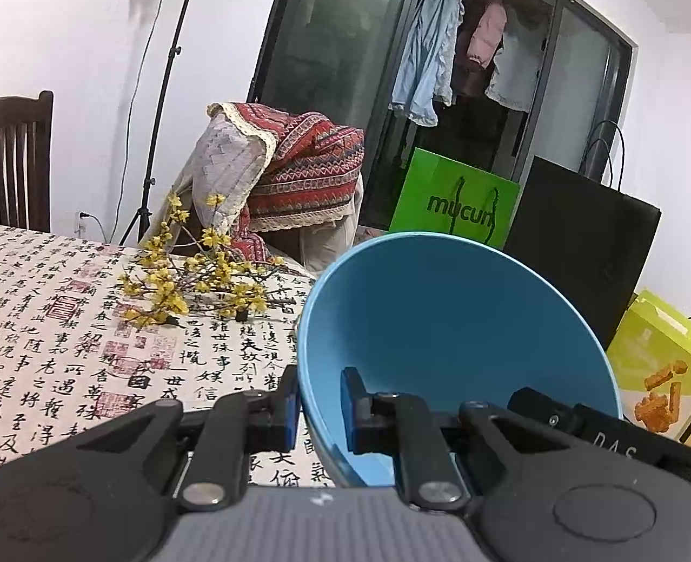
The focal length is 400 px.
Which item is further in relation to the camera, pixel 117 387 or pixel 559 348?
pixel 117 387

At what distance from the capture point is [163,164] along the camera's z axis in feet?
5.29

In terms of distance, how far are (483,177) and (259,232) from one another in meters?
0.80

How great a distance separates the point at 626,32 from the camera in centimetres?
192.5

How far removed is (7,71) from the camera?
649 millimetres

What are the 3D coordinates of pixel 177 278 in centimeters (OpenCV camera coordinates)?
(-23.5, -0.3, 53.4)

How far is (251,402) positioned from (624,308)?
2.315 feet

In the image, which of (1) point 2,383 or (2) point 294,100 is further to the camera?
(2) point 294,100

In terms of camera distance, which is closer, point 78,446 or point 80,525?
point 80,525

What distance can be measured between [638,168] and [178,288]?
3180mm

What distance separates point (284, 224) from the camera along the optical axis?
113.5 cm

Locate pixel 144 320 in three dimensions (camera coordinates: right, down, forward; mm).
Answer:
(-244, 49, 450)

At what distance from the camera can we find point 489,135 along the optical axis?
2.98 meters

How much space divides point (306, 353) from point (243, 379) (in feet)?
1.03

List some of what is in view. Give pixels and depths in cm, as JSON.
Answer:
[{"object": "table", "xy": [3, 349], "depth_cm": 30.9}, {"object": "wooden chair", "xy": [6, 159], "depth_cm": 69.8}, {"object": "lamp stand", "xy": [165, 78], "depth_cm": 139.4}, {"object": "large blue bowl", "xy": [452, 327], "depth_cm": 21.3}]

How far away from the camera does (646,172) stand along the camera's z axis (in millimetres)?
2385

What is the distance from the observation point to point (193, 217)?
1155 millimetres

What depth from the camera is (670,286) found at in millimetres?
2238
